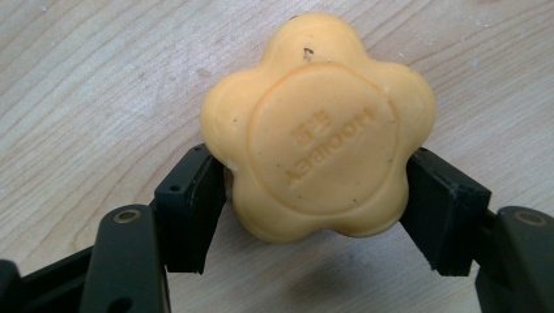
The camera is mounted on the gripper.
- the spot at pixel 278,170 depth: 6.2cm
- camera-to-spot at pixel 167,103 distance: 10.2cm
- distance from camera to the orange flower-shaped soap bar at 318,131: 6.1cm
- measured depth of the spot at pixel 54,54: 9.9cm
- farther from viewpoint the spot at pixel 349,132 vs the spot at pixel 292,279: the spot at pixel 292,279
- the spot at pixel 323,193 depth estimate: 6.5cm
